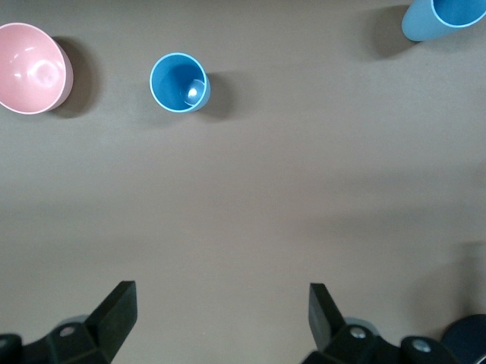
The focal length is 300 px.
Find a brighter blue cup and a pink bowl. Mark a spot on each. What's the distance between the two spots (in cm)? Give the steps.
Brighter blue cup: at (179, 81), depth ~ 47.7 cm
Pink bowl: at (36, 70), depth ~ 49.4 cm
Gap in the image plane ~ 25.0 cm
Depth gap = 49.4 - 47.7 = 1.7 cm
Distance = sqrt(gap in the image plane**2 + depth gap**2) = sqrt(25.0**2 + 1.7**2) = 25.1 cm
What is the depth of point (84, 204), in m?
0.550
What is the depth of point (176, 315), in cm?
58.9
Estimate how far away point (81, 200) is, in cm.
54.9
